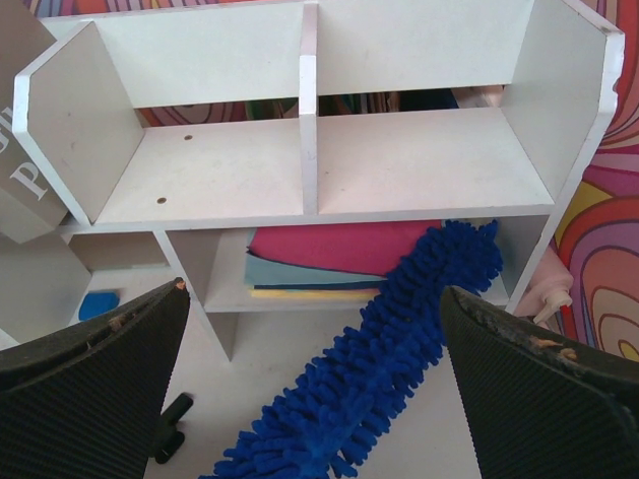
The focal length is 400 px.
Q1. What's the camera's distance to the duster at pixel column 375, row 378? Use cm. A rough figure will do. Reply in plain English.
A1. 32 cm or so.

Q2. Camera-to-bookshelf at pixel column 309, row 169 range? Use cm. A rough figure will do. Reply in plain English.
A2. The camera is 28 cm from the bookshelf at pixel column 309, row 169.

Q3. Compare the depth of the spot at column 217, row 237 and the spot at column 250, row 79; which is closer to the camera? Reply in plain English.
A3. Should be the spot at column 250, row 79.

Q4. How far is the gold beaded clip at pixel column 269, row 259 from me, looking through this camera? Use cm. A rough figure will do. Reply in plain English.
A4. I can't spot any gold beaded clip.

